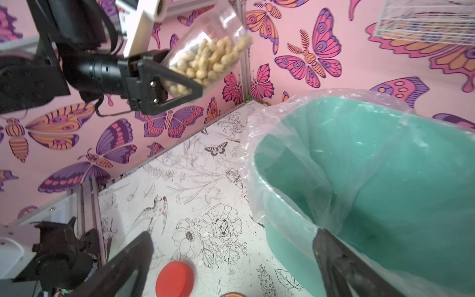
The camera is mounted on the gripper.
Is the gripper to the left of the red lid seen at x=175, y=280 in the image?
No
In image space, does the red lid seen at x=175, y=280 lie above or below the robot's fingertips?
Below
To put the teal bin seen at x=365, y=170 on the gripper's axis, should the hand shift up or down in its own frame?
down
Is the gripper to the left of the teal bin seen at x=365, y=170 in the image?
Yes
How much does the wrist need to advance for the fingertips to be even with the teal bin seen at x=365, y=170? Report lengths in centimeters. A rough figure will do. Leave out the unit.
19
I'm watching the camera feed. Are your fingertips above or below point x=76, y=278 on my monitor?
Above
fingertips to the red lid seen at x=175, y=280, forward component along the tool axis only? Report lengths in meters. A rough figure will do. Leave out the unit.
0.12
